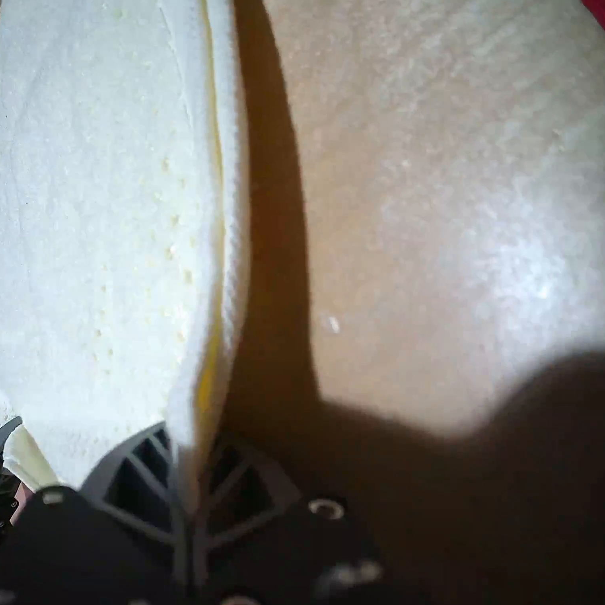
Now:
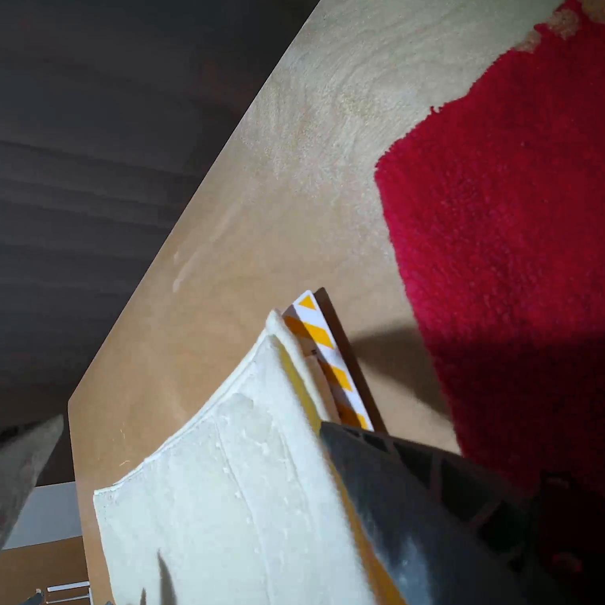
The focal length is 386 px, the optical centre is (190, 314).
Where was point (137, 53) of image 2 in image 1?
out of view
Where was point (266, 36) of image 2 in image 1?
out of view
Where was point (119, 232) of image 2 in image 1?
out of view
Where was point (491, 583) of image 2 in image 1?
on the gripper
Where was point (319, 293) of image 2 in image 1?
out of view
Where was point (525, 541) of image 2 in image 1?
on the gripper
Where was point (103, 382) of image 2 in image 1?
out of view
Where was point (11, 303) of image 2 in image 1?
out of view
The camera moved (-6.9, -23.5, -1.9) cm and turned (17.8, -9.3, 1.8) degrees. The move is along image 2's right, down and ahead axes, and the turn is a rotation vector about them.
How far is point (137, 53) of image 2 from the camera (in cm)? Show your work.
Match in image 1: out of view, so can't triangulate
Estimated depth: about 68.3 cm
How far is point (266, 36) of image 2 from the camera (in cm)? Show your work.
Match in image 1: out of view, so can't triangulate
Estimated depth: about 70.0 cm
